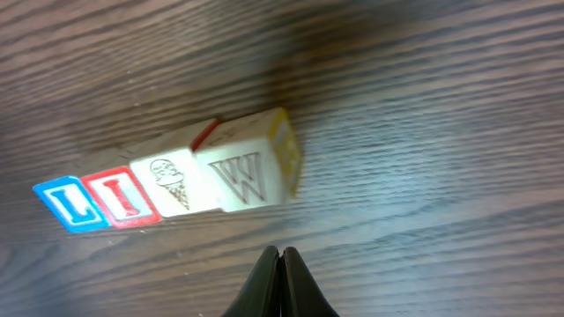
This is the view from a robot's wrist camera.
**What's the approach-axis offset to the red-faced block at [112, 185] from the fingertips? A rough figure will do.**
around 33 millimeters

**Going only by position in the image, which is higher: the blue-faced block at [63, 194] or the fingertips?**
the blue-faced block at [63, 194]

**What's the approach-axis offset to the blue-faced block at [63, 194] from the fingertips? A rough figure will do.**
around 39 millimeters

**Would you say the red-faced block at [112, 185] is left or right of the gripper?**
left

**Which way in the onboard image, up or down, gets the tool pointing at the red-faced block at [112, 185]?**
up

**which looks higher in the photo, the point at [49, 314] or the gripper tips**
the gripper tips

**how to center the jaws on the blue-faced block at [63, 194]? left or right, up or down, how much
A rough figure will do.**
left: 99 millimeters, up: 1 millimeter

